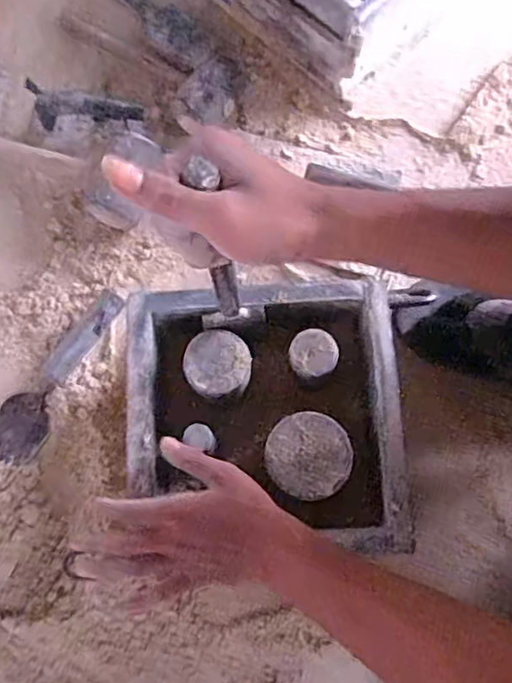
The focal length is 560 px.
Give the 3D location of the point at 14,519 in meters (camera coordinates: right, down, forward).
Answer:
(-0.250, 0.184, 0.569)

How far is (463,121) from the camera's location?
0.695 meters

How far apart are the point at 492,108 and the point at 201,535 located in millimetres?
614

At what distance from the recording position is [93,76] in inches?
29.46

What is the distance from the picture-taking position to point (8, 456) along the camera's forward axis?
59.7 centimetres

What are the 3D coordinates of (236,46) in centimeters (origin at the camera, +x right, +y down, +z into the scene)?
(-2.7, -38.1, 73.1)

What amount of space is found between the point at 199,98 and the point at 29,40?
26.7cm

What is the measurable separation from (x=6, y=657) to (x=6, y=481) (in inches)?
6.59

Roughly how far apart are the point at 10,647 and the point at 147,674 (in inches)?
5.26

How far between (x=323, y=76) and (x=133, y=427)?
49.0 cm

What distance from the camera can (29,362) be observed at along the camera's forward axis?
24.60 inches

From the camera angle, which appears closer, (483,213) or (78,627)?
(483,213)

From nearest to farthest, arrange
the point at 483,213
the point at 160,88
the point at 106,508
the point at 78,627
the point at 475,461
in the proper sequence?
the point at 483,213
the point at 106,508
the point at 78,627
the point at 475,461
the point at 160,88

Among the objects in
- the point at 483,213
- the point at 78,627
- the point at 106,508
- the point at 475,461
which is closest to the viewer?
the point at 483,213

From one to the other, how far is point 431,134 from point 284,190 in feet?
1.547

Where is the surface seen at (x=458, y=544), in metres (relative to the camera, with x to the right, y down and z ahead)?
(0.209, 0.210, 0.573)

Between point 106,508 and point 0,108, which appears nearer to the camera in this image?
point 106,508

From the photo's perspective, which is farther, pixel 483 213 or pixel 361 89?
pixel 361 89

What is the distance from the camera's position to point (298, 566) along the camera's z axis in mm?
366

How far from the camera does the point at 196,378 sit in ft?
1.584

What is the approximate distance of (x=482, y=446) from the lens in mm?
601

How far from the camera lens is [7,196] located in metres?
0.696

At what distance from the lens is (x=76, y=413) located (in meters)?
0.598
